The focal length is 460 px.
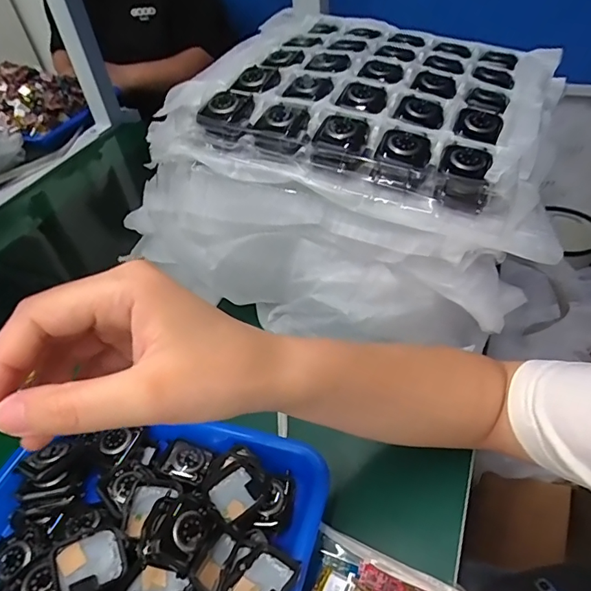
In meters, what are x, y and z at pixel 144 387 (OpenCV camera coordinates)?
(-0.057, 0.035, 0.175)

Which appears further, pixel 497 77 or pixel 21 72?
pixel 21 72

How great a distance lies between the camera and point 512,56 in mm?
426

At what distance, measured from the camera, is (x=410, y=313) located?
37.1 centimetres

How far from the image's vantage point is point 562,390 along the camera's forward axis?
28.1cm

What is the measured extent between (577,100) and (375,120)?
0.641 m

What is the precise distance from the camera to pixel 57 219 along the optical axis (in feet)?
5.220

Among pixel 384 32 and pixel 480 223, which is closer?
pixel 480 223

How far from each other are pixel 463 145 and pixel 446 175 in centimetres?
3.7

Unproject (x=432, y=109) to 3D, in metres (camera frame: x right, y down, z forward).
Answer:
(0.107, -0.146, 0.363)

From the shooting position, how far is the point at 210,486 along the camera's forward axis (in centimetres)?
32.2

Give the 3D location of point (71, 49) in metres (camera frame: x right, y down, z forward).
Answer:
(-0.372, -0.408, 0.785)

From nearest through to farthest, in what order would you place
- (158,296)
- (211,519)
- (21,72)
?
(158,296)
(211,519)
(21,72)

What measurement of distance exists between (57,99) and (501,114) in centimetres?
76.4

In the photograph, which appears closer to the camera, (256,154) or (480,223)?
(480,223)

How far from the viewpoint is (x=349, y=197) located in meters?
0.338

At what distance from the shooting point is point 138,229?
1.580 ft

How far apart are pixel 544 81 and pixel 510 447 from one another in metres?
0.314

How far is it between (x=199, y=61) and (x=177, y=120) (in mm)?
666

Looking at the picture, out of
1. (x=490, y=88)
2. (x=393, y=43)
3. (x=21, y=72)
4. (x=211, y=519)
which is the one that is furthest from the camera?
(x=21, y=72)

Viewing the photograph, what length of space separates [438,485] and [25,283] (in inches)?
71.15

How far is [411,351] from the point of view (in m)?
0.294

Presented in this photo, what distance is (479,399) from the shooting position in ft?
0.994
